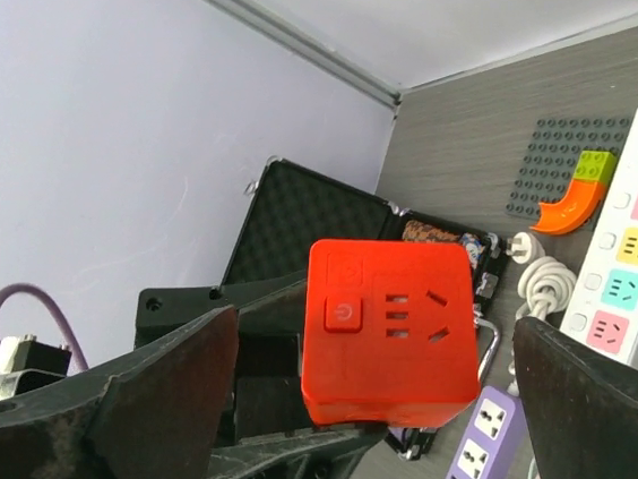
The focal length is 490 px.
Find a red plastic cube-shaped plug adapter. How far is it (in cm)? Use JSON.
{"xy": [389, 357], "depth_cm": 16.3}
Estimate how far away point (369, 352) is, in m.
0.163
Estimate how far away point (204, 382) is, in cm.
12.2
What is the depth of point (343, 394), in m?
0.156
